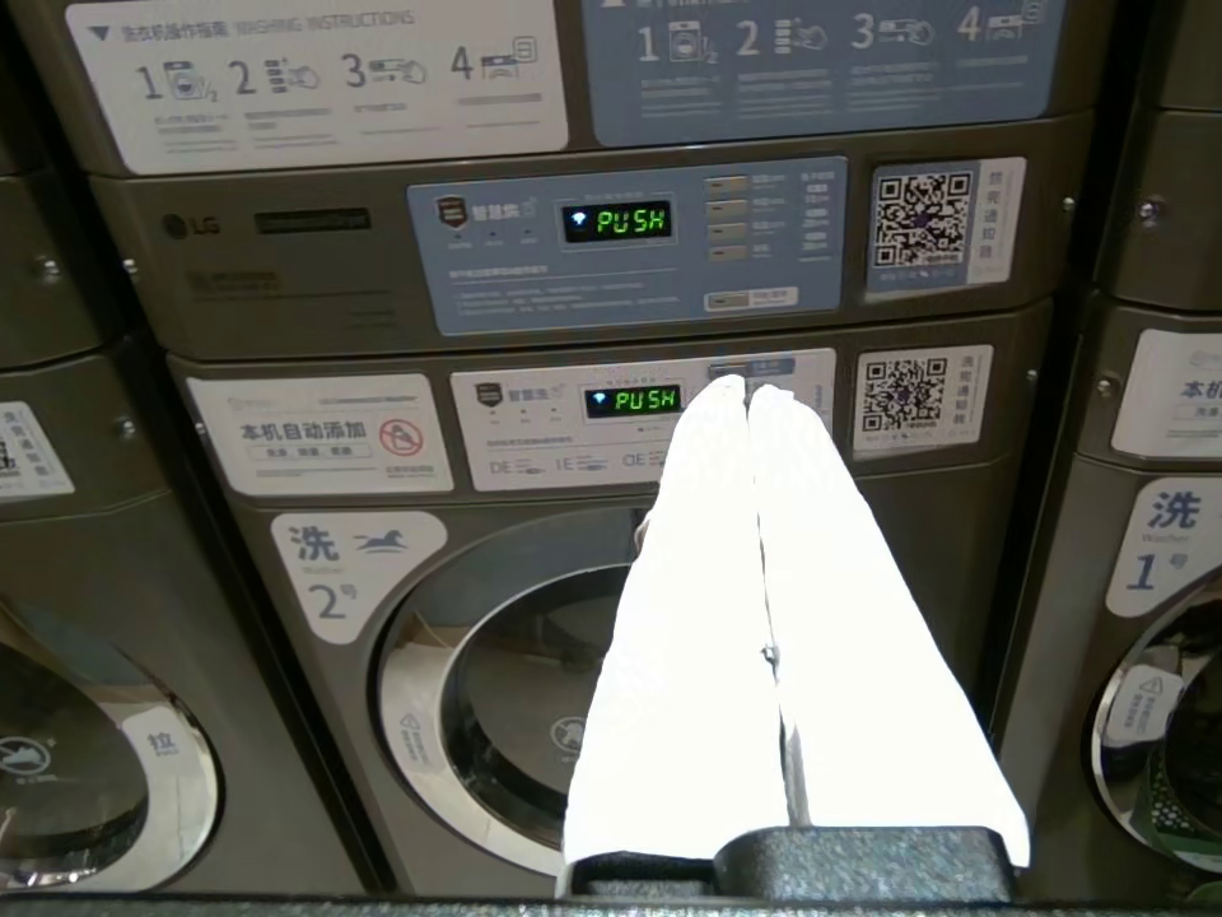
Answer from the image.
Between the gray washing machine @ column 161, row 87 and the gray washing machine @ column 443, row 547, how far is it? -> Best guess: 37.5 centimetres.
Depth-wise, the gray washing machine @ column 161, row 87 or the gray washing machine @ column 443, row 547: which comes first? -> The gray washing machine @ column 161, row 87 is closest.
